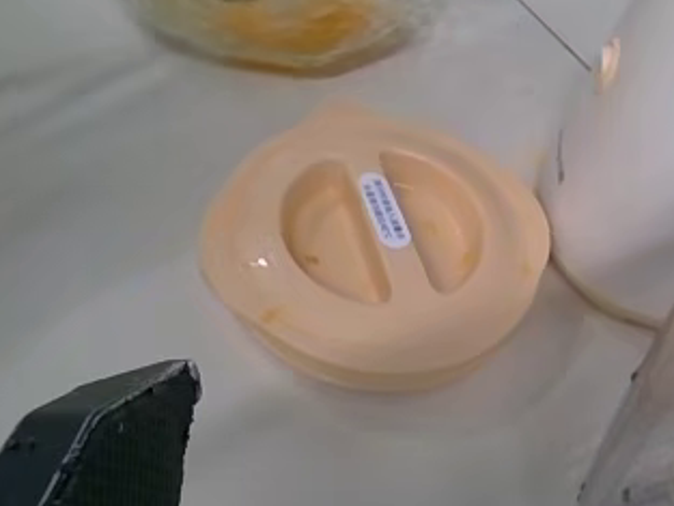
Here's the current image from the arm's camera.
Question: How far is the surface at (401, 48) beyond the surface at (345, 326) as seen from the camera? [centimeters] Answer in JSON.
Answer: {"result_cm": 14}

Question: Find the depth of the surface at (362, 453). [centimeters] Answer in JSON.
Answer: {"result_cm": 30}

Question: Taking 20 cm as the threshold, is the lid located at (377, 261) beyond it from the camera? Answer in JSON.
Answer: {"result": true}

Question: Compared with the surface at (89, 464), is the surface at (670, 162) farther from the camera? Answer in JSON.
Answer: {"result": true}

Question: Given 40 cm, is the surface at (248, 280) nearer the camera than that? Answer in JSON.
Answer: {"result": true}

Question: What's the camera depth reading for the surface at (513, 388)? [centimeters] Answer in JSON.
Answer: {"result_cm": 32}

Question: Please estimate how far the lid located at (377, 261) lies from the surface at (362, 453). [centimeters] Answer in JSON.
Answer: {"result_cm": 7}

